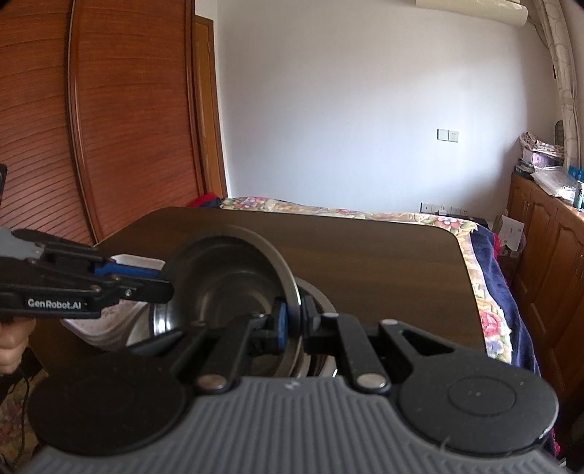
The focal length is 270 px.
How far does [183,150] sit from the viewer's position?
135.2cm

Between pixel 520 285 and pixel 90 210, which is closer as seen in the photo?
pixel 90 210

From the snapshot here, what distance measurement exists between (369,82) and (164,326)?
225.0 cm

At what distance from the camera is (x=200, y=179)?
1515mm

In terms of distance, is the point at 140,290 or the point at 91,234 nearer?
the point at 140,290

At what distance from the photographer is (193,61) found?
4.058 feet

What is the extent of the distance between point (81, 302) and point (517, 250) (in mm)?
2154

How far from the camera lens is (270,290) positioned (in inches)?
6.41

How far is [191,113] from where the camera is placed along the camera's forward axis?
134.8cm

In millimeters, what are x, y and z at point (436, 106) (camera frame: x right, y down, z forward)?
(1132, -1037, 1697)

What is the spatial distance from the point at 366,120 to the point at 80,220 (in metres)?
2.066

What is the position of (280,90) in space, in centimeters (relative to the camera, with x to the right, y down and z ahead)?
(-10.9, -132.5, 216.0)

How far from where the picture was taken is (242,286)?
0.171m

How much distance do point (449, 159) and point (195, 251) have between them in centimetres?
222.2

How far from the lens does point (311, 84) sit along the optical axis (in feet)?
6.671

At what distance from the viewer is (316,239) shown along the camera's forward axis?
41.6 cm

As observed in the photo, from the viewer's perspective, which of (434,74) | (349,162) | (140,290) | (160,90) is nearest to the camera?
(140,290)

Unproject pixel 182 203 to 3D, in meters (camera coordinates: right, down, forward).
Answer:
(-0.615, -0.191, 1.412)

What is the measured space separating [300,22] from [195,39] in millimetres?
1131

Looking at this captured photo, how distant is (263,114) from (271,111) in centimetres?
8.2

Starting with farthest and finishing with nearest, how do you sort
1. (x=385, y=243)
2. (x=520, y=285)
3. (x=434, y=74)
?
(x=434, y=74) → (x=520, y=285) → (x=385, y=243)

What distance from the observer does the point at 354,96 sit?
1941 millimetres

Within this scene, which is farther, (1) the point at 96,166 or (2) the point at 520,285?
(2) the point at 520,285
